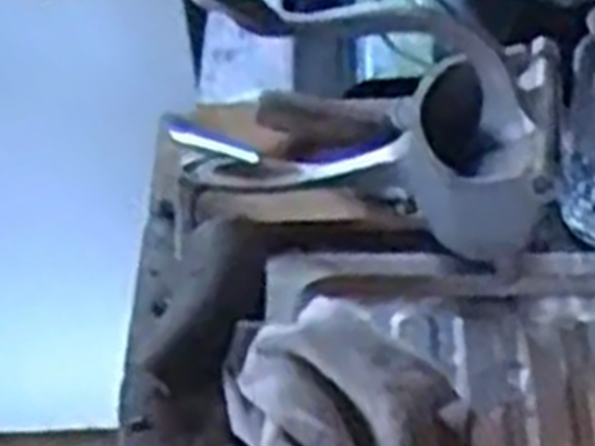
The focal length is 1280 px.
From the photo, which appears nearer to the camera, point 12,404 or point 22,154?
point 22,154

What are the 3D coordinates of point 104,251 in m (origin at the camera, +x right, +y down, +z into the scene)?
(-0.268, 0.040, 1.779)

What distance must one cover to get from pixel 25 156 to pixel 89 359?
0.445 metres

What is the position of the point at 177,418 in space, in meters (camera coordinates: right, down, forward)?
(-0.069, 0.113, 0.741)

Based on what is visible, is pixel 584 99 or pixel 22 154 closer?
pixel 584 99

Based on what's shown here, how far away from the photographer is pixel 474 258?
0.807m

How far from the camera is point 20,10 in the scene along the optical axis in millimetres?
1330

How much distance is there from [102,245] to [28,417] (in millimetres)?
407

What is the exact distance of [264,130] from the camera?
34.04 inches

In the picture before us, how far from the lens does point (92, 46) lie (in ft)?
4.581

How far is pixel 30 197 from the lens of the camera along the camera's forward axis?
5.542ft

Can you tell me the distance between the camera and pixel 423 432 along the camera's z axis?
2.263ft

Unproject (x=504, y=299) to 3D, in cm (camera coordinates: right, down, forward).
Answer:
(12.6, 4.6, 78.0)

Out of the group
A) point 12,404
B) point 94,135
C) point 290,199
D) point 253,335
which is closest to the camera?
point 253,335

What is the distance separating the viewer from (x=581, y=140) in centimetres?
81.7

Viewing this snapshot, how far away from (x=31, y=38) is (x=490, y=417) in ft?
2.728

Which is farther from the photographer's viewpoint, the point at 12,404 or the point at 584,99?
the point at 12,404

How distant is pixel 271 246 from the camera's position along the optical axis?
2.646 ft

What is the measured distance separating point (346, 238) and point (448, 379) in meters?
0.133

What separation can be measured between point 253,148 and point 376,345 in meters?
0.217

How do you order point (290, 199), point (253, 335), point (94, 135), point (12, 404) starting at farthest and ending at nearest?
point (12, 404) > point (94, 135) > point (290, 199) > point (253, 335)

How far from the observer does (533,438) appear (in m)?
0.713

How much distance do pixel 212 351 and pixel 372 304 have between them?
4.23 inches
